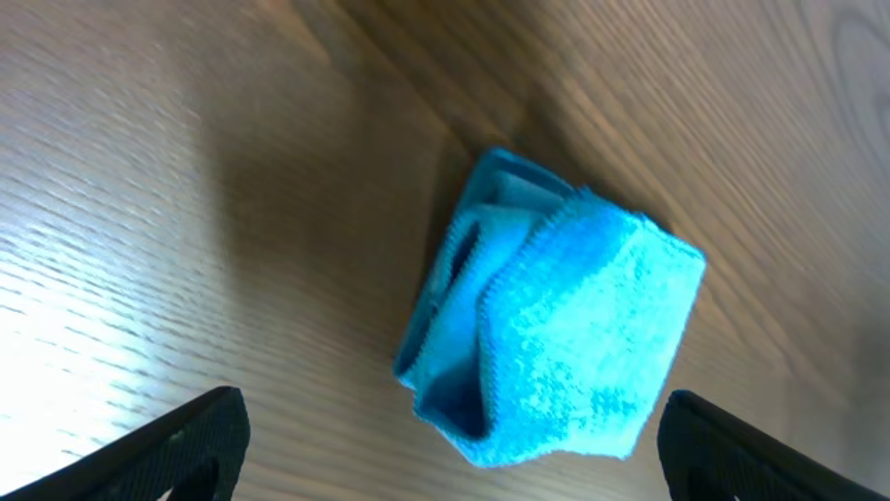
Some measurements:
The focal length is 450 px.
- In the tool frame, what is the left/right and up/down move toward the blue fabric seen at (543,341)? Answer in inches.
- Right: 1.6 inches / down: 1.9 inches.
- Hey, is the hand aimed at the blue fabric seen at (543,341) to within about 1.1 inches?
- No.
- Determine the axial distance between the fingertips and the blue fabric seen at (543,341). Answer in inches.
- About 3.5 inches.
